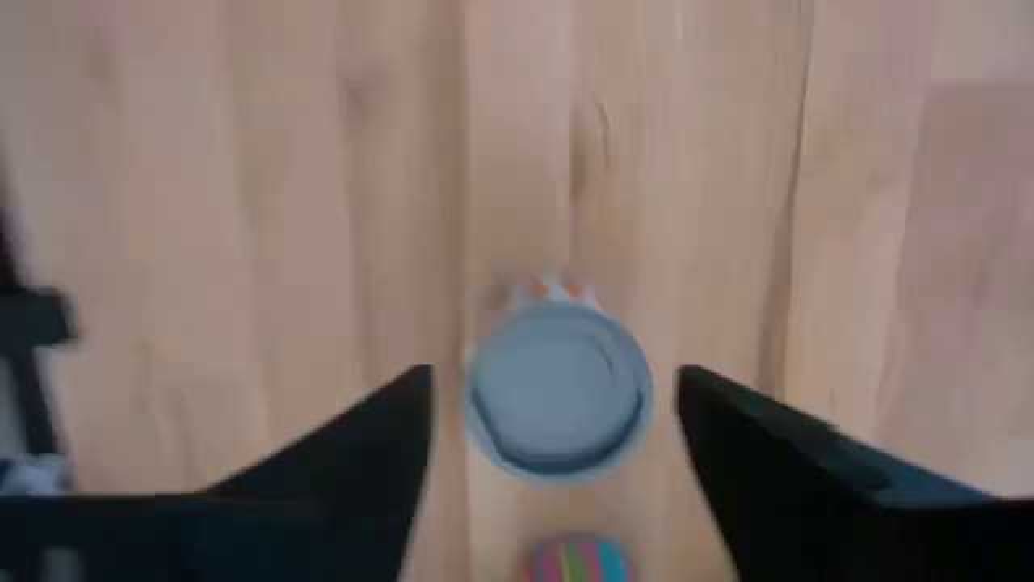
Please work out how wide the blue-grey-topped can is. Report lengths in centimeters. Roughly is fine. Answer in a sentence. The physical width of the blue-grey-topped can comes out to 6 cm.
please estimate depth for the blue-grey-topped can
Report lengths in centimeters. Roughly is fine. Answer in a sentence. Along the camera's viewing axis, the blue-grey-topped can is 18 cm out.
